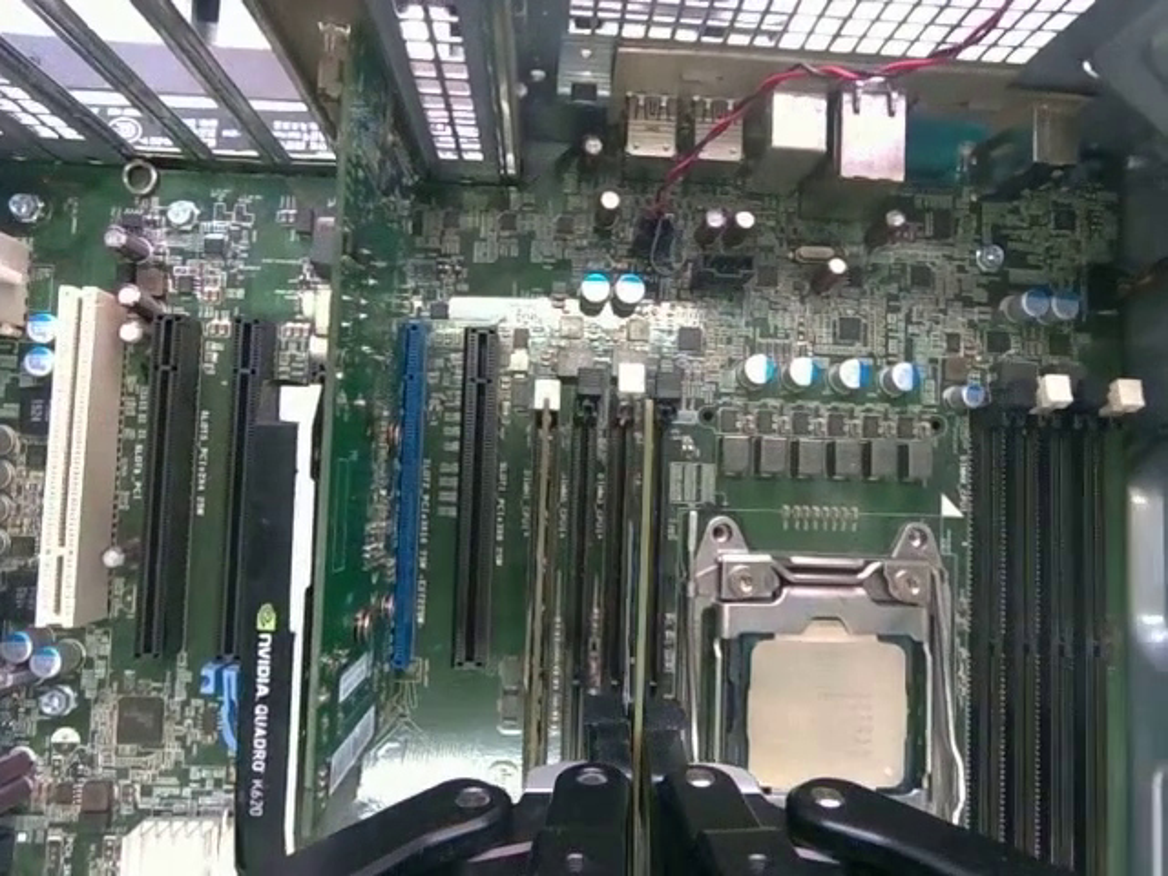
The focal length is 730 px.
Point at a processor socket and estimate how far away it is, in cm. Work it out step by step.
Pixel: (831, 705)
Edge pixels: (691, 662), (952, 672)
Apparent size = sqrt((952 - 691)^2 + (672 - 662)^2) = 261 px
Physical size: about 7.2 cm
Distance from the camera = focal length * physical size / apparent size = 730 * 7.2 / 261 = 20.1 cm
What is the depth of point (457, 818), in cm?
9.9
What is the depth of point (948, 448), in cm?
20.5
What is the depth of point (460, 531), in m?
0.193
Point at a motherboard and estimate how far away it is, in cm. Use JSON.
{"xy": [550, 236], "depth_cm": 20.3}
